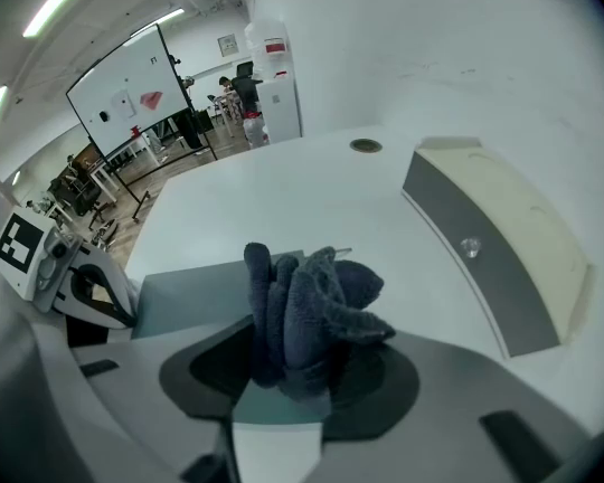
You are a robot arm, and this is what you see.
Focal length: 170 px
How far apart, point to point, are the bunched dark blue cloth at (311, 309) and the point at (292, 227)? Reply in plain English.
In the real scene, the bunched dark blue cloth at (311, 309) and the point at (292, 227) are separated by 141 millimeters, point to point.
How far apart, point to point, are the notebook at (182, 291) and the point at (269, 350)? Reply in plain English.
In the real scene, the notebook at (182, 291) and the point at (269, 350) are separated by 135 millimeters, point to point.
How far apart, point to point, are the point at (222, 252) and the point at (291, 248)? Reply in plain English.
In the real scene, the point at (222, 252) and the point at (291, 248) are separated by 90 millimeters, point to point.
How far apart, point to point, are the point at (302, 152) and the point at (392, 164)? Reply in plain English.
In the real scene, the point at (302, 152) and the point at (392, 164) are separated by 177 millimeters, point to point.
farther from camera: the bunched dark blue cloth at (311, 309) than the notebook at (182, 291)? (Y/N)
N
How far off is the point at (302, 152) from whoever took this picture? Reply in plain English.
From the viewpoint of this photo, the point at (302, 152) is 325 millimeters away.
